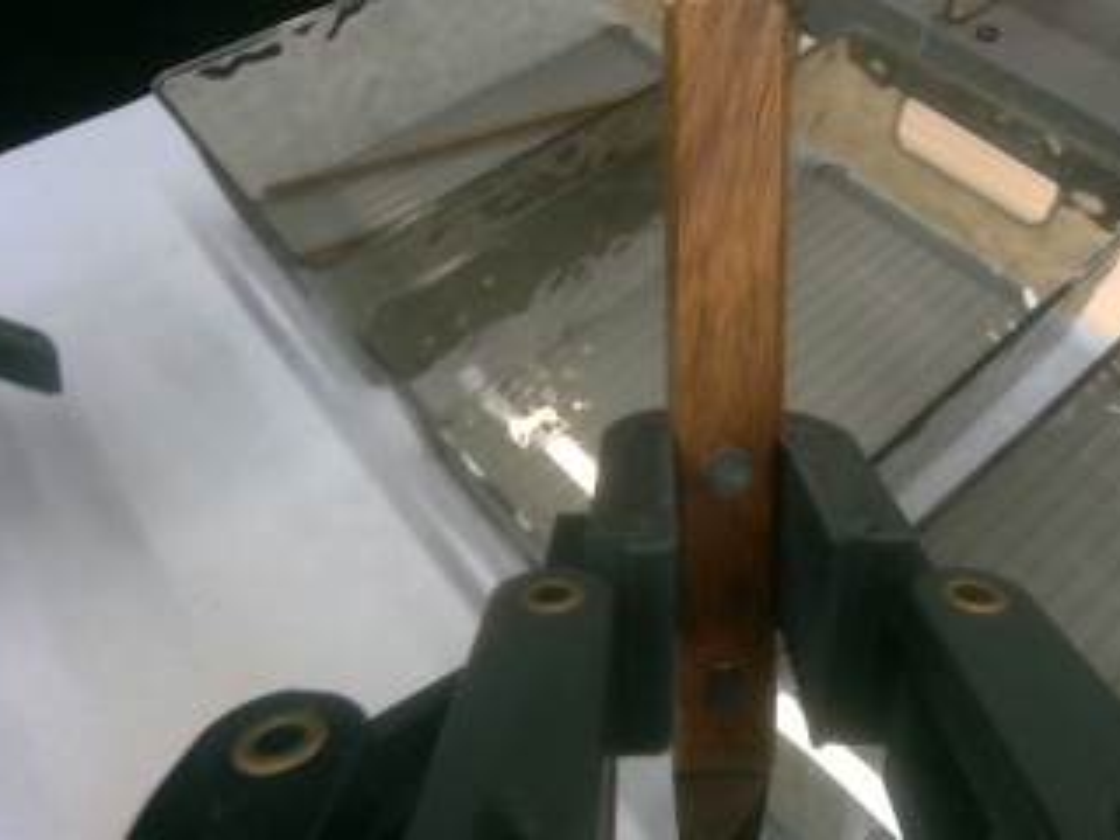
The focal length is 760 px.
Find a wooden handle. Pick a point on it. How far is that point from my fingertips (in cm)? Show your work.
Where the fingertips would meet: at (713, 465), depth ≈ 11.2 cm
Wooden handle: at (729, 747), depth ≈ 8.4 cm
Ahead = object depth - fingertip depth = 8.4 - 11.2 = -2.8 cm
Right of the fingertips ≈ 0.0 cm
Down from the fingertips ≈ 3.0 cm
Total distance = sqrt(ahead^2 + right^2 + down^2) = sqrt((-2.8)^2 + 0.0^2 + 3.0^2) = 4.1 cm
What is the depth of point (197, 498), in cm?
30.6
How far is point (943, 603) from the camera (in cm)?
6.2
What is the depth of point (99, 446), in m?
0.320
